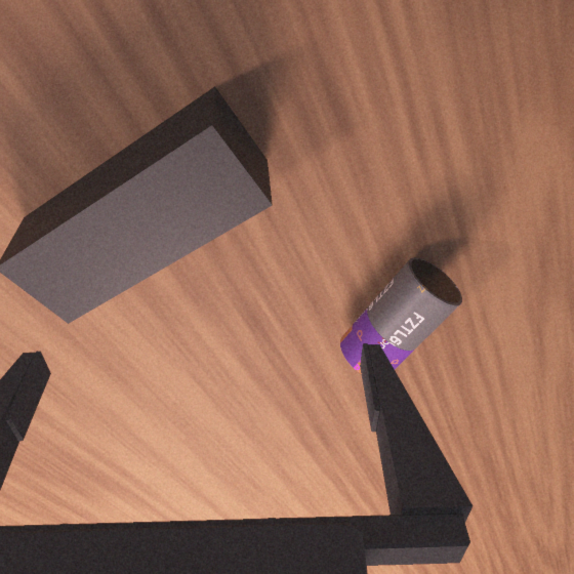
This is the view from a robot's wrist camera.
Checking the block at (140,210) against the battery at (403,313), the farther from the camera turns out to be the battery.
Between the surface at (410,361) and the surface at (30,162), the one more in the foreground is the surface at (30,162).
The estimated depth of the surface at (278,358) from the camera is 307 mm.
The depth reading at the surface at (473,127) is 221 mm.
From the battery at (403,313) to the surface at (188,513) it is 277 mm.
